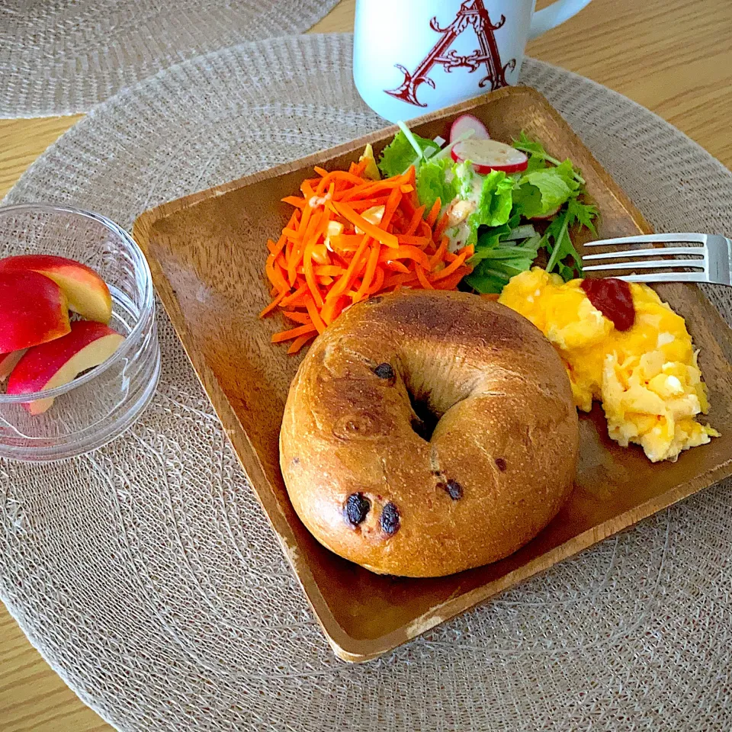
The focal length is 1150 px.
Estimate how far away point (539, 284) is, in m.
0.458
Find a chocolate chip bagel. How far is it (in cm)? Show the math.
Location: (428, 435)
Endpoints: (287, 480), (568, 386)
Apparent span = √((568 − 287)² + (480 − 386)²) = 296 px
Real span ≈ 10.1 cm
Distance from the camera = focal length × real span / apparent span = 1150 × 10.1 / 296 = 39.2 cm
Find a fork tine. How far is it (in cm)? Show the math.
Location: (651, 239)
Endpoints: (585, 244), (706, 236)
Apparent span = √((706 − 585)² + (244 − 236)²) = 121 px
Real span ≈ 5.0 cm
Distance from the camera = focal length × real span / apparent span = 1150 × 5.0 / 121 = 47.5 cm
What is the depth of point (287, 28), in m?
0.577
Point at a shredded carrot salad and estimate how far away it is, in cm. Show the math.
Location: (355, 248)
Endpoints: (259, 314), (439, 212)
Apparent span = √((439 − 259)² + (314 − 212)²) = 207 px
Real span ≈ 8.2 cm
Distance from the camera = focal length × real span / apparent span = 1150 × 8.2 / 207 = 45.6 cm
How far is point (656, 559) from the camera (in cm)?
43.1
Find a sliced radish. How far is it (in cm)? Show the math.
Location: (490, 155)
Endpoints: (452, 149), (528, 162)
Apparent span = √((528 − 452)² + (162 − 149)²) = 77 px
Real span ≈ 3.2 cm
Distance from the camera = focal length × real span / apparent span = 1150 × 3.2 / 77 = 47.8 cm
